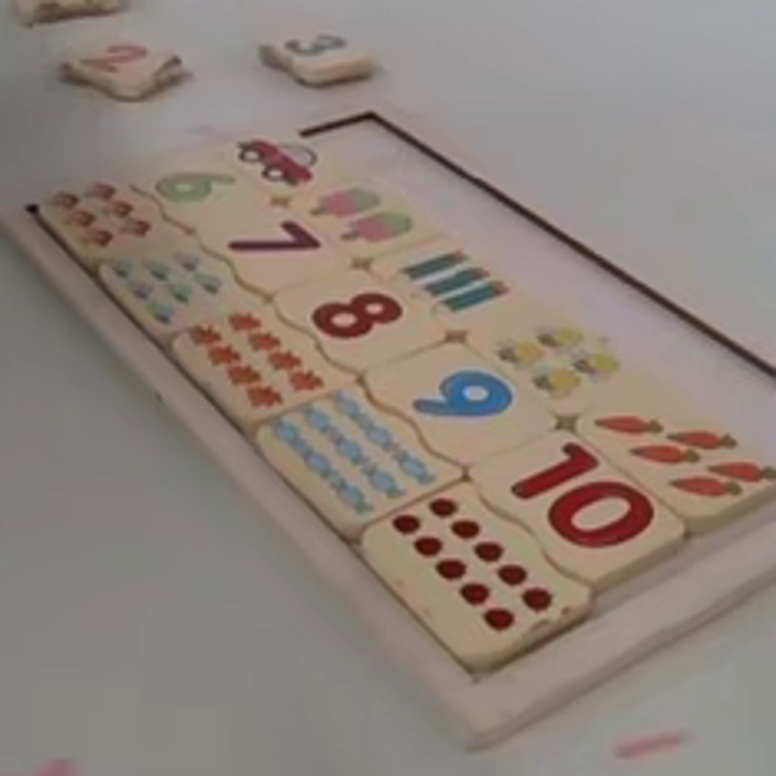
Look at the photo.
(1) What is the length of the wooden tile at 599,526 at its widest or tallest, whichever is longer?
(A) 1.4 cm (B) 0.9 cm (C) 2.2 cm (D) 3.5 cm
Solution: (D) 3.5 cm
(2) What's the straight distance from the wooden tile at 599,526 over to the rectangular light-wood puzzle board at 543,470?
Solution: 1.8 cm
(3) In this picture, how far from the camera is the rectangular light-wood puzzle board?
(A) 18.0 cm (B) 25.4 cm
Solution: (B) 25.4 cm
